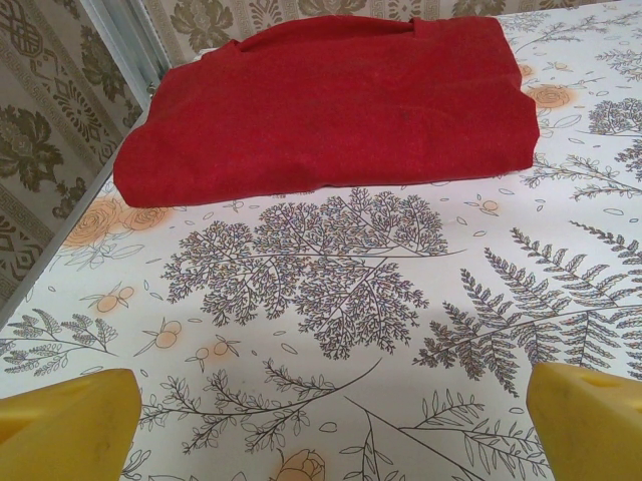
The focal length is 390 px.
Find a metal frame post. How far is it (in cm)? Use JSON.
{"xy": [125, 45], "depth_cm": 40.9}
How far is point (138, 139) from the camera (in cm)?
24.7
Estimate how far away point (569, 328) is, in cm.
16.2
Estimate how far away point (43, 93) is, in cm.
33.1
